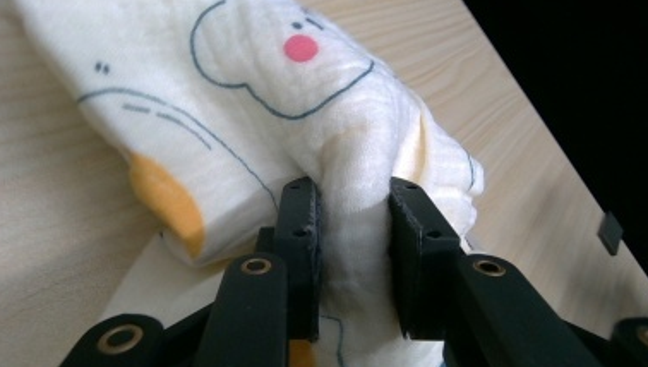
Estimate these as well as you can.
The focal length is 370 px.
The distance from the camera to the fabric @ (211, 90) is 10.4 centimeters.
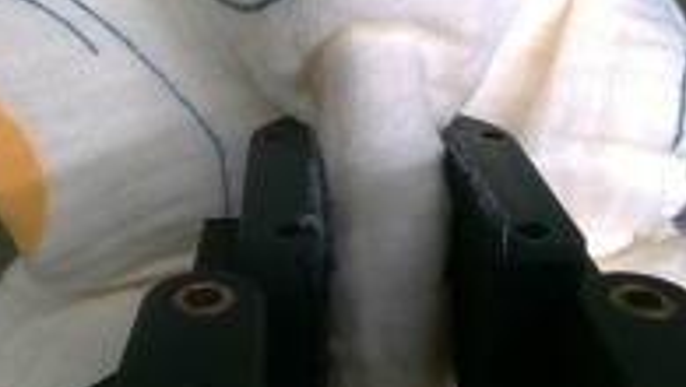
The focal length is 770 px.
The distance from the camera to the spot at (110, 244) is 10.6 centimeters.
